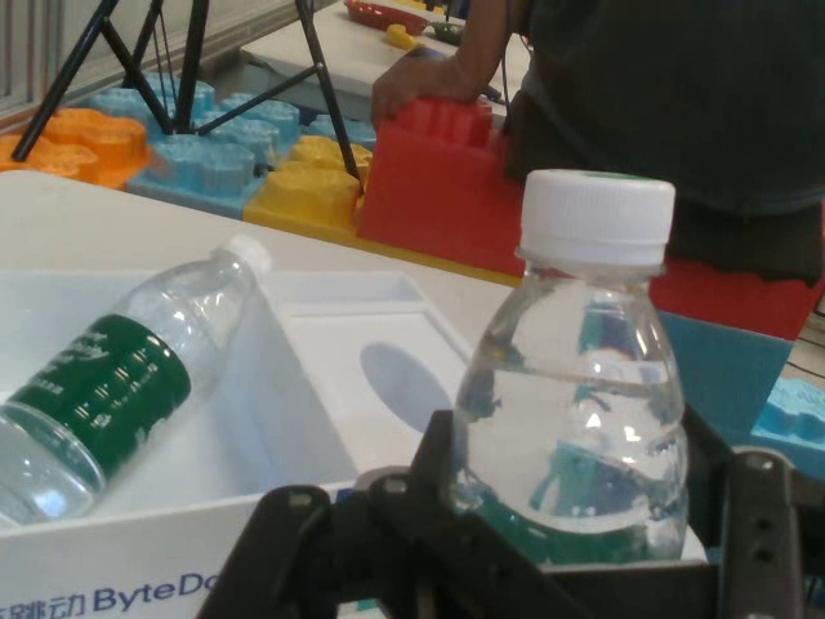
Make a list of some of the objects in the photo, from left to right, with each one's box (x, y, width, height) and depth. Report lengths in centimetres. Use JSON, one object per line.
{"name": "white box", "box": [0, 273, 469, 346], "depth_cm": 40.0}
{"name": "orange toy block", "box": [0, 110, 150, 80], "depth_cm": 99.1}
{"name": "black tripod", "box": [13, 0, 347, 179], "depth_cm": 89.9}
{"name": "blue toy block", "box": [86, 74, 129, 69], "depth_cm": 114.2}
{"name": "blue toy block", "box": [128, 135, 136, 84], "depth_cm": 100.1}
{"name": "blue toy block", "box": [202, 112, 78, 54], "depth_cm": 115.0}
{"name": "blue toy block", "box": [220, 93, 80, 60], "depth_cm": 128.3}
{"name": "blue toy block", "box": [304, 115, 72, 36], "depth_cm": 130.0}
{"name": "red toy block", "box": [358, 99, 464, 241], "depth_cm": 97.6}
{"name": "blue toy block", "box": [661, 312, 132, 134], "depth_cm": 106.6}
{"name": "blue toy block", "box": [753, 378, 72, 100], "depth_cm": 113.1}

